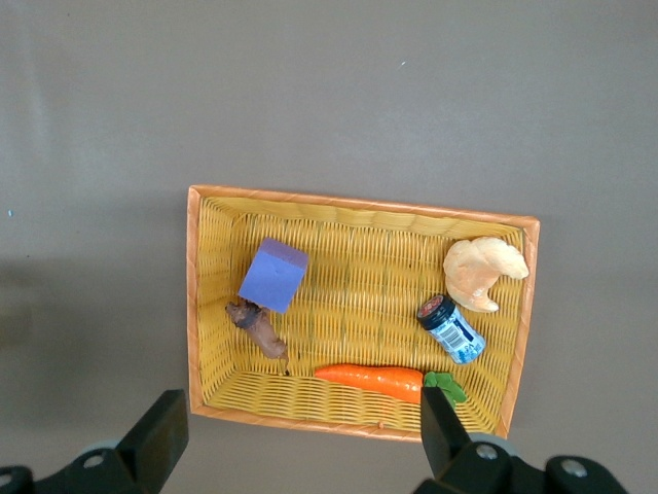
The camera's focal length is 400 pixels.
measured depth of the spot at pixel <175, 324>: 21 inches
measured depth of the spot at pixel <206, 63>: 19 inches
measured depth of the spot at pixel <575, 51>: 18 inches
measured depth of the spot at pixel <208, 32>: 19 inches
